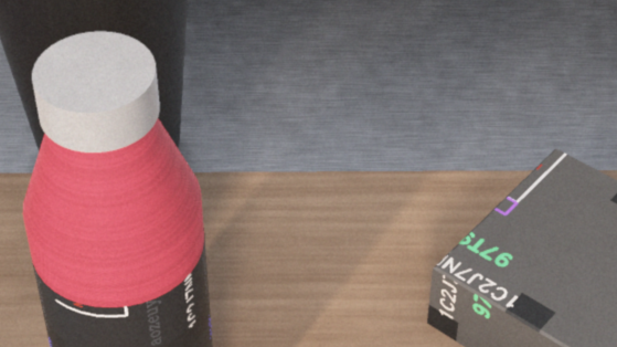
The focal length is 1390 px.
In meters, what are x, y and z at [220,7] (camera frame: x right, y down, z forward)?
(-0.038, -0.071, 0.596)

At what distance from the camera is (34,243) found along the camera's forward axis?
358 millimetres

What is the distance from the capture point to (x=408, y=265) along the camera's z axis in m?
0.492

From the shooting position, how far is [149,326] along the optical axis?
0.371m

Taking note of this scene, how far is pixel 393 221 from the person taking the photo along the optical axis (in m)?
0.507

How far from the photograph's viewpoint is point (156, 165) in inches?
13.65

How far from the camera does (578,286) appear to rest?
446 millimetres

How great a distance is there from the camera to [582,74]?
56.6 centimetres

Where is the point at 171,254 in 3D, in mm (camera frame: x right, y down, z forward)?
(-35, 21, 358)

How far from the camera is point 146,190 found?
346 mm

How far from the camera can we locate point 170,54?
482 mm

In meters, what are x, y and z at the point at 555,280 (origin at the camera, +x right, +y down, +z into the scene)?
(0.079, 0.034, 0.448)
